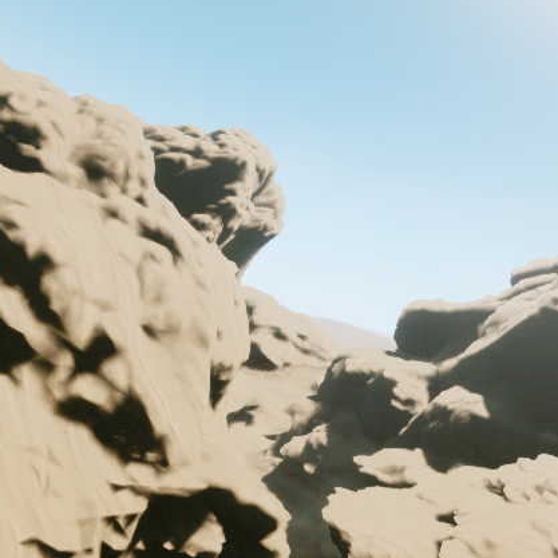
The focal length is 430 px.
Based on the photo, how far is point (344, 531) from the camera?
111ft

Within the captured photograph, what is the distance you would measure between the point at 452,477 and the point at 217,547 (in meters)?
34.6

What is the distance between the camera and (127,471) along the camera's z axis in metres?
22.4

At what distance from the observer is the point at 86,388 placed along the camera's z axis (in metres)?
23.6

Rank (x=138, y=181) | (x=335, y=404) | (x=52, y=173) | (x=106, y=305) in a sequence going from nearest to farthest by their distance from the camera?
(x=106, y=305) → (x=52, y=173) → (x=138, y=181) → (x=335, y=404)

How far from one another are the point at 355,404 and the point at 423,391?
1220cm

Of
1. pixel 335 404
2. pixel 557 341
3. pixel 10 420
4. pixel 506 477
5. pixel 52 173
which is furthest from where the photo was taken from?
pixel 335 404

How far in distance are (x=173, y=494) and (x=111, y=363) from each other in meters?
7.68

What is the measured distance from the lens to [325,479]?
57.1m

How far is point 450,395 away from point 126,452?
156ft

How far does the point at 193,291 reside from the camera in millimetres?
31136

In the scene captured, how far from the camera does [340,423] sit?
67.8 metres

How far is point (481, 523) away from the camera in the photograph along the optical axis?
1279 inches

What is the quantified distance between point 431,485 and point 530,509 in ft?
33.1

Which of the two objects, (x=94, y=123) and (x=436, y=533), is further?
(x=94, y=123)

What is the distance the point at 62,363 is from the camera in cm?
2380

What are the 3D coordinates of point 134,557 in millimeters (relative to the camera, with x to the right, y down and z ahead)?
(-6463, 12581, 20935)

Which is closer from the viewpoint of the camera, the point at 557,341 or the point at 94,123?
the point at 94,123

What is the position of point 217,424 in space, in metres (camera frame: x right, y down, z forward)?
(-4.46, 10.82, 33.32)

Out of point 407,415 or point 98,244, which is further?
point 407,415

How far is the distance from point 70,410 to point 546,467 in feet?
139

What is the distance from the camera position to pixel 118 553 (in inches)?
809

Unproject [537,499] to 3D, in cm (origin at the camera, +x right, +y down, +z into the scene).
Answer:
(2258, 1913, 3698)
